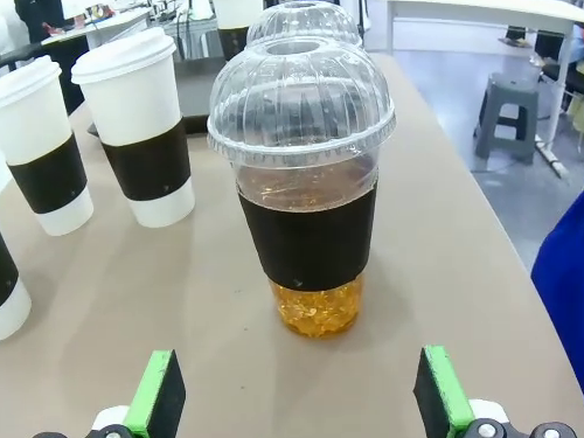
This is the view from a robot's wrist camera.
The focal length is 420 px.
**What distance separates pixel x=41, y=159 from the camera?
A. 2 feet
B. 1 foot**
B.

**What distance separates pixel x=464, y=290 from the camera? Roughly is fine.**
1 foot

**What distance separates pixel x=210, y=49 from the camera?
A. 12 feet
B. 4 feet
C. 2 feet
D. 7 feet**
D.

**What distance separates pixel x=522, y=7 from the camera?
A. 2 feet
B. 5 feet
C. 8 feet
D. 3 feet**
B.

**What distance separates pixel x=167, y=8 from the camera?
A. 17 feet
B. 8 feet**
B.

